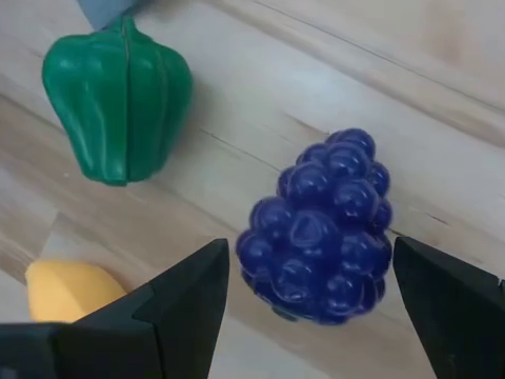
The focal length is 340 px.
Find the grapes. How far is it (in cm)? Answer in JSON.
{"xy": [320, 253], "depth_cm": 8.6}
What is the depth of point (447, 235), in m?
0.13
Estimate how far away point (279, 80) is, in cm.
13.9
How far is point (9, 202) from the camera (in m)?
0.17
